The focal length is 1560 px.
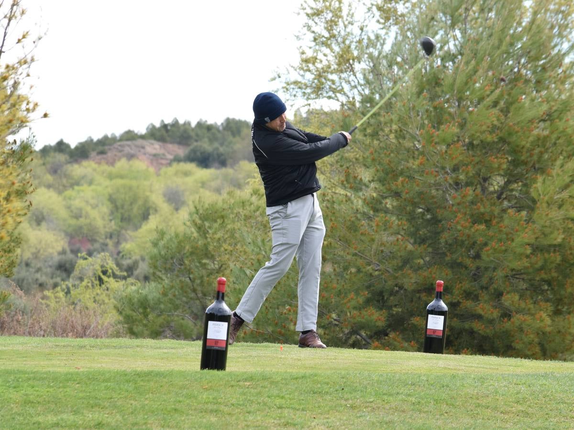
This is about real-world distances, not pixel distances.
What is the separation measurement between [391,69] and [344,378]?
23.3 meters

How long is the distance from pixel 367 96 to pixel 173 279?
16.6m

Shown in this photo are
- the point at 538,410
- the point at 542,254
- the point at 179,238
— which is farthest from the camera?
the point at 179,238

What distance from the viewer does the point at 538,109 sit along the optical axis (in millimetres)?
27351

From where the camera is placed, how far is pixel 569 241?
2619 centimetres

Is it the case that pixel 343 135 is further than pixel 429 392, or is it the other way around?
pixel 343 135

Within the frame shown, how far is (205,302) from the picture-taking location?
157 ft

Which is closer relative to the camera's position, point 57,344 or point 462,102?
point 57,344

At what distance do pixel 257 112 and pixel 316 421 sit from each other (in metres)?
4.49

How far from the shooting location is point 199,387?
9.31 meters

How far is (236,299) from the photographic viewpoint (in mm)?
32457

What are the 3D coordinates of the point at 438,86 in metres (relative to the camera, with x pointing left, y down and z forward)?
(-2.90, -2.46, 29.86)

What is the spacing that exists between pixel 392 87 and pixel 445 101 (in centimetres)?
184

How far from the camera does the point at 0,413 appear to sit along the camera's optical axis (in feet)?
27.5

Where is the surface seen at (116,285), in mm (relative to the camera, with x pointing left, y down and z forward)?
(7589, 3140, 69432)

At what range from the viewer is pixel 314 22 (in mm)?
58726

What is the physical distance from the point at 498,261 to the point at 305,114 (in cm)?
3193

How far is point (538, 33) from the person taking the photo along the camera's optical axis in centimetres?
2904

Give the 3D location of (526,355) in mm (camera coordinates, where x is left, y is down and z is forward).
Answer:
(-4123, 2418, 26810)

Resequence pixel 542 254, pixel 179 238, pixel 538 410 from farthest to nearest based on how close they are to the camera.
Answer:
pixel 179 238 → pixel 542 254 → pixel 538 410

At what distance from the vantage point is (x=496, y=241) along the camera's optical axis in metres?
26.2

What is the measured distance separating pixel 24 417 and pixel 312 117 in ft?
161

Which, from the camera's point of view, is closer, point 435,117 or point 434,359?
point 434,359
